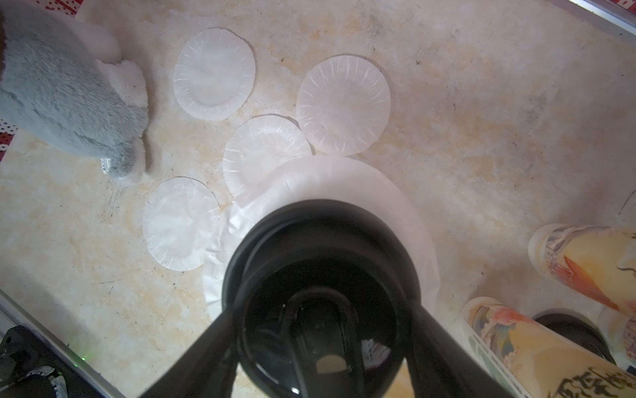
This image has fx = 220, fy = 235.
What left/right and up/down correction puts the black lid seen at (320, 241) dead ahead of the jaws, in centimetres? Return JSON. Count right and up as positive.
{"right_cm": -0.1, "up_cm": 3.4}

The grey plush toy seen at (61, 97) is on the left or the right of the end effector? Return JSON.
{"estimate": "left"}

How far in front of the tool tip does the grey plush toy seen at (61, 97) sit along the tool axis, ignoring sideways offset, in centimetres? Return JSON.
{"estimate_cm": 18.2}

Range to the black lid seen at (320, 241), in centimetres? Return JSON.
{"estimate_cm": 8.7}

